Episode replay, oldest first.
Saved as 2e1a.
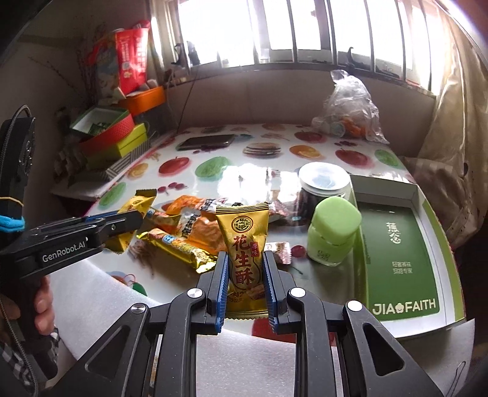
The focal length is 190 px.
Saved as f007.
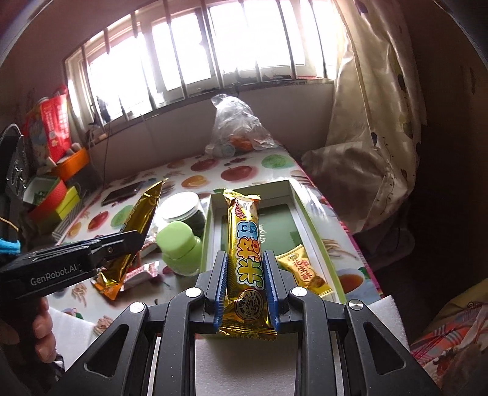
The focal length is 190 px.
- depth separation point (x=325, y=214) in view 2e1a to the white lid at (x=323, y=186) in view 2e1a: 0.042 meters
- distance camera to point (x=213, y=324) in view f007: 0.067 meters
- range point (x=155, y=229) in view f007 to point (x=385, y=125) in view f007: 0.676 meters
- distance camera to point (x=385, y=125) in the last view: 0.405 meters
